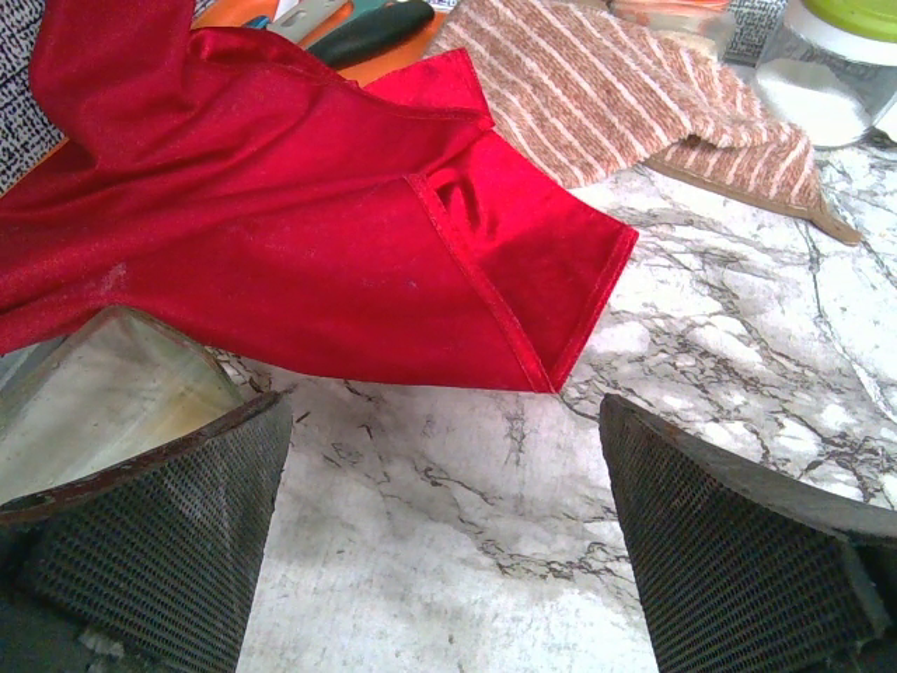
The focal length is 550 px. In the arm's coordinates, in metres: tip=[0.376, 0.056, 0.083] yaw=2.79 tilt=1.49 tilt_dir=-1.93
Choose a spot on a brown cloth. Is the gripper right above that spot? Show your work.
Brown cloth: at (593, 94)
Spot straight below the gripper: (421, 499)
Gap right in the picture ≈ 0.091 m
Gap up in the picture ≈ 0.218 m
Picture right, in the arm's axes = (cos(yaw), sin(yaw)) = (cos(2.79), sin(2.79)) = (-0.939, 0.344)
Picture up, in the arm's axes = (-sin(yaw), cos(yaw)) = (-0.344, -0.939)
Move = gap right × picture right + gap up × picture up = 0.091 × (-0.939, 0.344) + 0.218 × (-0.344, -0.939) = (-0.160, -0.173) m
Goal = tip + move = (0.376, 0.056) + (-0.160, -0.173) = (0.216, -0.117) m
Distance to move = √((-0.160)² + (-0.173)²) = 0.236 m
Lined up (within 0.02 m)? 0.236 ≥ 0.02, so no
